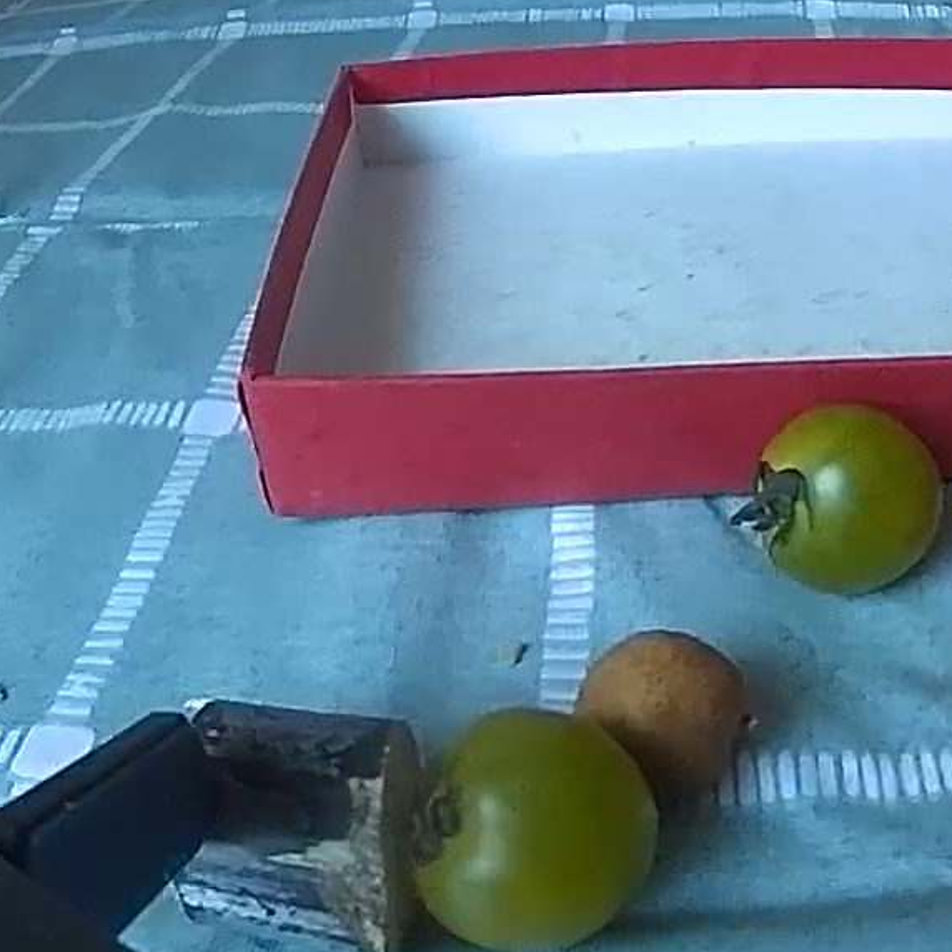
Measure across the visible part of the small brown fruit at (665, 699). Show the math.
True size ≈ 2.6 cm
Opposite edges: (614, 644), (728, 766)
Size in pixels = √((728 - 614)² + (766 - 644)²) = 167 px
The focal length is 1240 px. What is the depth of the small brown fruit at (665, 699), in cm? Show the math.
Depth = focal length × true size / size in pixels = 1240 × 2.6 / 167 = 19.3 cm
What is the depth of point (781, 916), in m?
0.173
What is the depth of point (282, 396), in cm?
23.1
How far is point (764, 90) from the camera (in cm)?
39.8
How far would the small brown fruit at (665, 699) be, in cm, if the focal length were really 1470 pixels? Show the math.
Depth = focal length × true size / size in pixels = 1470 × 2.6 / 167 = 22.9 cm
